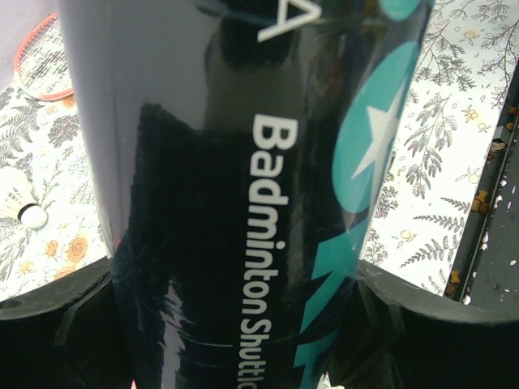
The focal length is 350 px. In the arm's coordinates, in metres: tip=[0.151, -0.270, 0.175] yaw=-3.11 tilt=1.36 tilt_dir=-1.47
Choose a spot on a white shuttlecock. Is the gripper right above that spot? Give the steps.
White shuttlecock: at (1, 198)
Going straight down, the gripper lands at: (302, 307)
Error right in the image ≈ -0.337 m
Error up in the image ≈ 0.137 m
Image right, in the arm's axes = (cos(yaw), sin(yaw)) = (cos(-3.11), sin(-3.11)) = (-1.000, -0.032)
Image up, in the arm's axes = (-sin(yaw), cos(yaw)) = (0.032, -1.000)
Move = error right × image right + error up × image up = -0.337 × (-1.000, -0.032) + 0.137 × (0.032, -1.000) = (0.341, -0.126) m
Target = tip + move = (0.151, -0.270) + (0.341, -0.126) = (0.492, -0.396) m
Distance to move = √(0.341² + (-0.126)²) = 0.364 m
Lined up (within 0.02 m)? 0.364 ≥ 0.02, so no
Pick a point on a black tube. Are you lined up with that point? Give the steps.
Black tube: at (220, 84)
Going straight down, the gripper lands at: (302, 307)
Error right in the image ≈ 0.033 m (measured parallel to the ground, though from here the point appears left of the landing spot)
Error up in the image ≈ -0.016 m (measured parallel to the ground, though from here the point appears above the landing spot)
Image right, in the arm's axes = (cos(yaw), sin(yaw)) = (cos(-3.11), sin(-3.11)) = (-1.000, -0.032)
Image up, in the arm's axes = (-sin(yaw), cos(yaw)) = (0.032, -1.000)
Move = error right × image right + error up × image up = 0.033 × (-1.000, -0.032) + (-0.016) × (0.032, -1.000) = (-0.034, 0.015) m
Target = tip + move = (0.151, -0.270) + (-0.034, 0.015) = (0.117, -0.255) m
Distance to move = √((-0.034)² + 0.015²) = 0.037 m
Lined up (within 0.02 m)? 0.037 ≥ 0.02, so no
